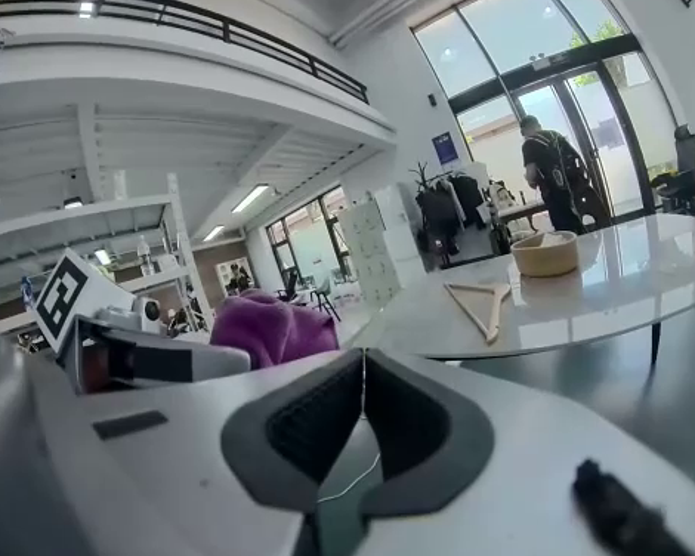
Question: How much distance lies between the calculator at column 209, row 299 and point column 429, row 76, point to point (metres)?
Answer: Not in the image.

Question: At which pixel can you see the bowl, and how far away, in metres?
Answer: column 544, row 253, 0.49 meters

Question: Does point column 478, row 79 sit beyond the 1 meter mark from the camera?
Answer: Yes.

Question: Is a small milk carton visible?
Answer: No.

